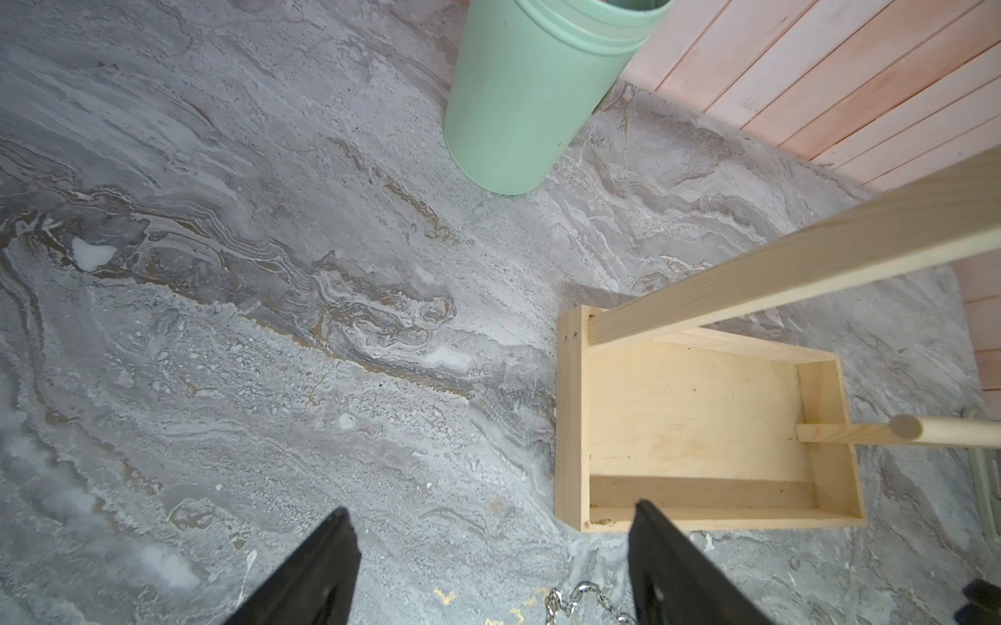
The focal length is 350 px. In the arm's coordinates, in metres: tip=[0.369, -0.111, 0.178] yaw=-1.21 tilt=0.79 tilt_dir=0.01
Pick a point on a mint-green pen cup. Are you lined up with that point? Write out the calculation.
Mint-green pen cup: at (544, 53)
Where the gripper would land if lowered straight down: (416, 458)
Error right in the picture ≈ 0.043 m
Error up in the picture ≈ 0.204 m
Picture right, in the arm's axes = (cos(yaw), sin(yaw)) = (cos(-1.21), sin(-1.21)) = (0.353, -0.936)
Picture up, in the arm's axes = (-sin(yaw), cos(yaw)) = (0.936, 0.353)
Move = error right × picture right + error up × picture up = 0.043 × (0.353, -0.936) + 0.204 × (0.936, 0.353) = (0.206, 0.032) m
Target = tip + move = (0.369, -0.111) + (0.206, 0.032) = (0.575, -0.079) m
Length of the move = √(0.206² + 0.032²) = 0.208 m
Lined up (within 0.02 m)? 0.208 ≥ 0.02, so no
